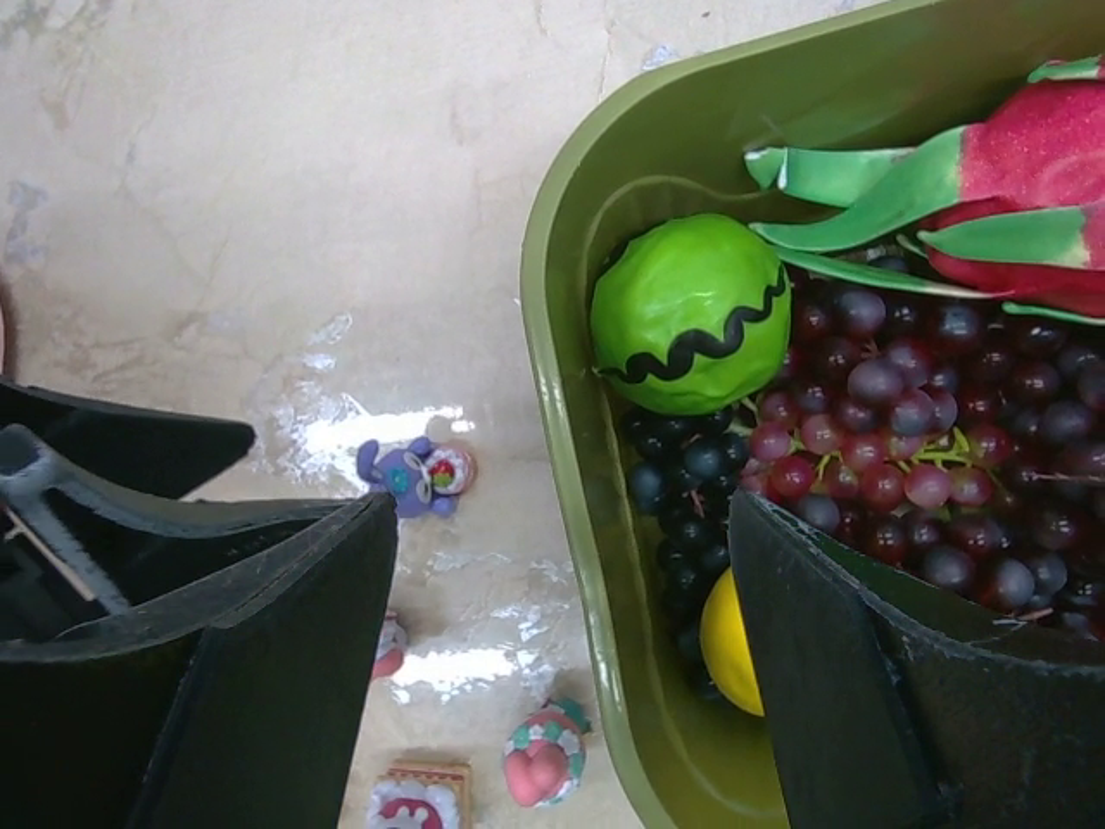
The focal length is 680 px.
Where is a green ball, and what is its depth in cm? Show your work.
Pixel: (693, 310)
Edge pixels: (591, 314), (789, 314)
Size in pixels = 789 - 591 = 198 px
Physical size: about 7.6 cm
Depth = focal length * physical size / size in pixels = 680 * 7.6 / 198 = 26.1 cm
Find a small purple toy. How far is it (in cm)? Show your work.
Pixel: (427, 474)
Edge pixels: (415, 439), (419, 515)
Size in pixels = sqrt((419 - 415)^2 + (515 - 439)^2) = 76 px
Physical size: about 4.3 cm
Depth = focal length * physical size / size in pixels = 680 * 4.3 / 76 = 38.5 cm
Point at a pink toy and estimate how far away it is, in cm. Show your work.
Pixel: (543, 759)
Edge pixels: (507, 747), (584, 759)
Size in pixels = sqrt((584 - 507)^2 + (759 - 747)^2) = 78 px
Physical size: about 3.8 cm
Depth = focal length * physical size / size in pixels = 680 * 3.8 / 78 = 33.1 cm
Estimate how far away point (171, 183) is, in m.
0.436
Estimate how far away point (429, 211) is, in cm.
40.6
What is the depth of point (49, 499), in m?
0.140
